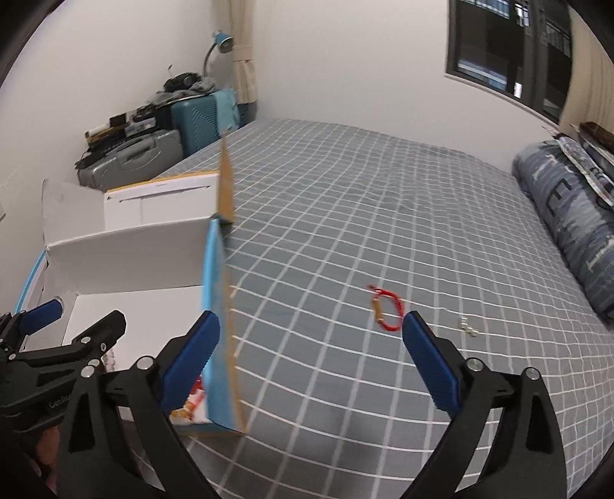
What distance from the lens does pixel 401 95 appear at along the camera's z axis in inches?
34.72

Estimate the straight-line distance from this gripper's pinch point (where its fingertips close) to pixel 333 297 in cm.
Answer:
22.0

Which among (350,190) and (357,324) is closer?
(357,324)

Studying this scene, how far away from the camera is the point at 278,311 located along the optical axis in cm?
31.8

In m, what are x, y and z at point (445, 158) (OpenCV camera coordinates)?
(0.583, -0.407, 0.878)

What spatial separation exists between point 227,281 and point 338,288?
0.169m

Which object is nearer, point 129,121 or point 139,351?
point 139,351

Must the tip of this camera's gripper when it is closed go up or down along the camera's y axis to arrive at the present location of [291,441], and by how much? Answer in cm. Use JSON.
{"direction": "down", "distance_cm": 16.6}

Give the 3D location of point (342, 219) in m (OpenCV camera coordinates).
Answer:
(0.065, -0.068, 0.527)

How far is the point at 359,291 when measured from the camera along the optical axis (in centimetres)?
35.7

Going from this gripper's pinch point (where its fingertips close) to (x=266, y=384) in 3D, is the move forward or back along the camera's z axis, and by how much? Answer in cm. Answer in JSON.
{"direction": "forward", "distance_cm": 11.0}

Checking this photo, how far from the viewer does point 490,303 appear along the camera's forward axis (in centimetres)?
34.0

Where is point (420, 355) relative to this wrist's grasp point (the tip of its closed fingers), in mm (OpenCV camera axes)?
(45, 9, -42)

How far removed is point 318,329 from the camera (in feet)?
0.986

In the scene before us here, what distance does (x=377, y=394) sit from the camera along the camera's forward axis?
0.232 m

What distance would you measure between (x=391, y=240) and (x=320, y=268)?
180mm

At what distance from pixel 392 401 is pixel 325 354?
0.102 meters

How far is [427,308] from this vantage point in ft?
1.099

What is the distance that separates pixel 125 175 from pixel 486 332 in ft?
3.547

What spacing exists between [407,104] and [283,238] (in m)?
0.939

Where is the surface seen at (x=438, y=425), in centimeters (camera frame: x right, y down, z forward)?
(14.7, 20.7, 19.2)

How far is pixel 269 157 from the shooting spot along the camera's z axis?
825mm

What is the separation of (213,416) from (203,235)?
22.0 cm

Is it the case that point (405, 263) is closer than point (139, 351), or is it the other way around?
point (139, 351)

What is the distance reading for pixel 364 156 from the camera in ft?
2.822

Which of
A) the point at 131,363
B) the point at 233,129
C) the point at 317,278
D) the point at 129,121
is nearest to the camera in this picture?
the point at 131,363

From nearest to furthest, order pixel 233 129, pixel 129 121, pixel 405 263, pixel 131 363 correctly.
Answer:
pixel 131 363
pixel 405 263
pixel 129 121
pixel 233 129
